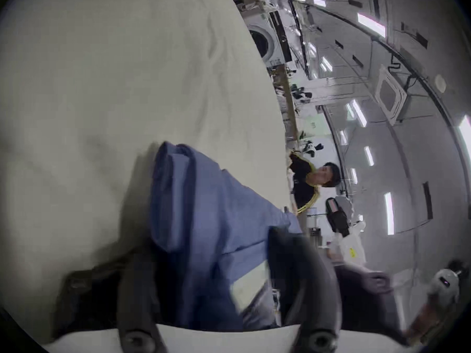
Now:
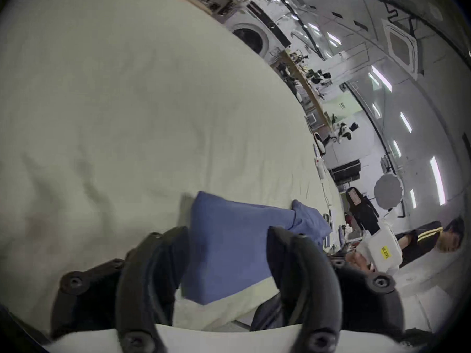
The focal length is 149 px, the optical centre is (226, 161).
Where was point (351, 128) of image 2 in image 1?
[316, 148]
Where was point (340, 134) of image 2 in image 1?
[305, 150]
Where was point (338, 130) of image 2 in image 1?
[304, 146]
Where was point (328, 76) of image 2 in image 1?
[309, 95]
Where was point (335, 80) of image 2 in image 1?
[314, 101]
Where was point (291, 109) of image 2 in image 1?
[277, 120]
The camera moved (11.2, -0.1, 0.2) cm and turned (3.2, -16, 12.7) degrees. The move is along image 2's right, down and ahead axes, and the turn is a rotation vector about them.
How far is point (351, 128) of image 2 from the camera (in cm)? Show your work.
Same point in image 1: (316, 148)
Lens distortion: too large to triangulate
Depth ~ 307.7 cm
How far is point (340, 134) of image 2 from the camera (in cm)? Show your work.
Same point in image 1: (305, 150)
Lens distortion: too large to triangulate
Depth ~ 310.3 cm
